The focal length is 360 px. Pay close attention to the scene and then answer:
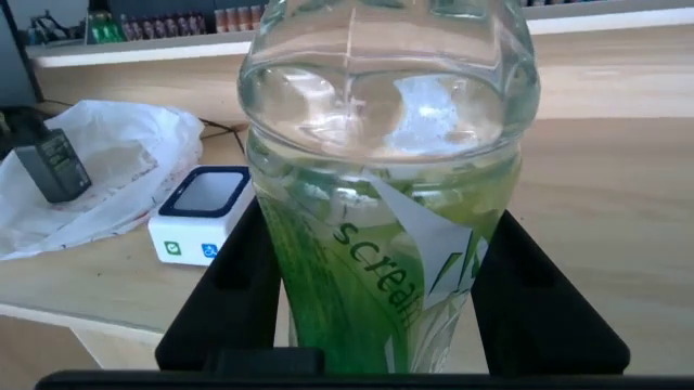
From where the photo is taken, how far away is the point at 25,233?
18.35 inches

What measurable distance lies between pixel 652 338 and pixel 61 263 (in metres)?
0.589

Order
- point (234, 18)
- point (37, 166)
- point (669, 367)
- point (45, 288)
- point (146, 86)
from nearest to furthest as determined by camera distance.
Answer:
point (669, 367)
point (45, 288)
point (37, 166)
point (146, 86)
point (234, 18)

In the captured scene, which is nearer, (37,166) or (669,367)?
(669,367)

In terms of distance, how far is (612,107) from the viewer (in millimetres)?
549

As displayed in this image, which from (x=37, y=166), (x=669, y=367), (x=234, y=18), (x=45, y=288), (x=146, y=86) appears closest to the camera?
(x=669, y=367)

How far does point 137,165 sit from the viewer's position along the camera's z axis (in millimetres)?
617

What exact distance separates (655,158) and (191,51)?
2.291 ft

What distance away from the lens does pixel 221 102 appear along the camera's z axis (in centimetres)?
75.2

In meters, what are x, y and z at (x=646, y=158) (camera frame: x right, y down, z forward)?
(0.381, -0.048, 0.454)

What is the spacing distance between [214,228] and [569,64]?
547mm

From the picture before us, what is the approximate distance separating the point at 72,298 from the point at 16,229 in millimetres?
188

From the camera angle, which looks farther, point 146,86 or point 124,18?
point 124,18

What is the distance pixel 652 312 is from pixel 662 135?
0.332 meters

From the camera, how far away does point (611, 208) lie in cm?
38.9

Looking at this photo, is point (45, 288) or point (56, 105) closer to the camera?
point (45, 288)

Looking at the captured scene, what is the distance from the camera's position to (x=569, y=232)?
367mm

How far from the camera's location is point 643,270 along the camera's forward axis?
1.051 ft

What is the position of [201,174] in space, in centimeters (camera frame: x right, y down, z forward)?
(-17.3, -2.5, 42.4)

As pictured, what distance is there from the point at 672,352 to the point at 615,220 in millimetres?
151

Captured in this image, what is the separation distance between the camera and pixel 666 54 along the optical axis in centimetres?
49.6

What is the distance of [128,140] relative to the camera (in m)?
0.627

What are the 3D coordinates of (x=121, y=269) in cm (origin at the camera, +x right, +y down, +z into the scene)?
(-25.3, 8.2, 40.0)
